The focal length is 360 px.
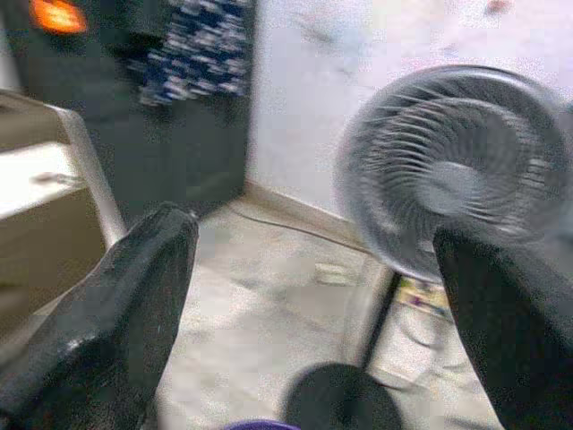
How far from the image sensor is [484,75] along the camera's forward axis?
1.251ft

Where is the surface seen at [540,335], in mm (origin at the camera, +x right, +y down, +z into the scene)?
(43, 21, 62)

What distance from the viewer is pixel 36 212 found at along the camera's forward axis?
366 mm

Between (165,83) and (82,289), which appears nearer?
(82,289)

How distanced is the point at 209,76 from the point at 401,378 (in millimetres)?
1010

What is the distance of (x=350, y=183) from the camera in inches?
18.36

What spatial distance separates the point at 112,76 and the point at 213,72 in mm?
313

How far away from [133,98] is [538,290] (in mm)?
1054

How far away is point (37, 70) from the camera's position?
2.518 ft

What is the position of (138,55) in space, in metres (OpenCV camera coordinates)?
(-0.364, -0.389, 0.897)

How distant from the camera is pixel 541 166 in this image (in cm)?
39.6

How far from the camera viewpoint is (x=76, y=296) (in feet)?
0.199

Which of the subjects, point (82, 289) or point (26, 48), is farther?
point (26, 48)

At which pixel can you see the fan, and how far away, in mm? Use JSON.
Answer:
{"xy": [448, 169], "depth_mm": 412}

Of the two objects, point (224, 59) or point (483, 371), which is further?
point (224, 59)

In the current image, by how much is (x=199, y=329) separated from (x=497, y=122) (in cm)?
87.5

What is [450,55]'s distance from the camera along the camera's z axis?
1.030 m

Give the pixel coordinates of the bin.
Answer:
(264, 425)

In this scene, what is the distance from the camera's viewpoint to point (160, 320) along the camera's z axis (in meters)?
0.073
